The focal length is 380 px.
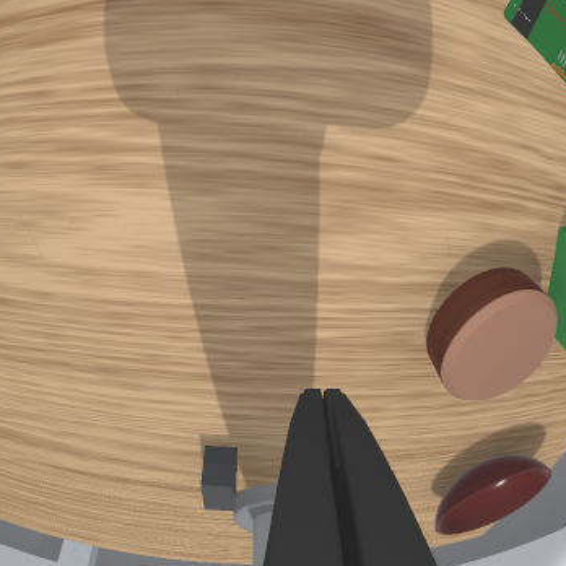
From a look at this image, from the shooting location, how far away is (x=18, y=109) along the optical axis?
0.142m

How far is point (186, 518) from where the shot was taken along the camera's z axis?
1.142 feet

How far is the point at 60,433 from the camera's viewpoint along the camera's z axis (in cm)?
26.7

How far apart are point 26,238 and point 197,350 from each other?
121mm

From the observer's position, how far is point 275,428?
10.48 inches

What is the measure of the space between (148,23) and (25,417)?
30.7 centimetres

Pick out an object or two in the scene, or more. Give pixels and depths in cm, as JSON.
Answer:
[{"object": "card", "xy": [563, 30], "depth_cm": 13.3}, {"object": "can", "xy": [491, 334], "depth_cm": 18.7}, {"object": "block", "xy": [220, 478], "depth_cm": 25.0}, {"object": "bowl", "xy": [491, 498], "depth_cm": 35.3}]

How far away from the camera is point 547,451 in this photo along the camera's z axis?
34.6 cm

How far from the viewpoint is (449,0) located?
0.131m

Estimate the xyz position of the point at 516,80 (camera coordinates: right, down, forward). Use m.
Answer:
(0.123, -0.102, 0.151)

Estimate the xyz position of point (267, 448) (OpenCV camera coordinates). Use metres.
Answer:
(-0.011, 0.130, 0.279)

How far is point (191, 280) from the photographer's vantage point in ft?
0.650

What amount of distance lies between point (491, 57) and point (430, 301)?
0.141 meters

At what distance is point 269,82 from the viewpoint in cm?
15.0
